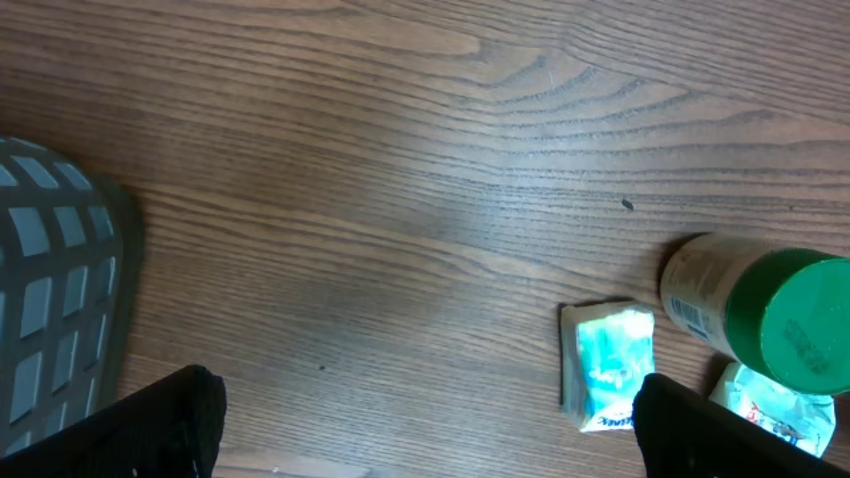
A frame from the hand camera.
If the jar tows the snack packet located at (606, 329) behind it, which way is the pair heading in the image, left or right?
right

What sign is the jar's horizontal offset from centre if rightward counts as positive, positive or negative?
positive

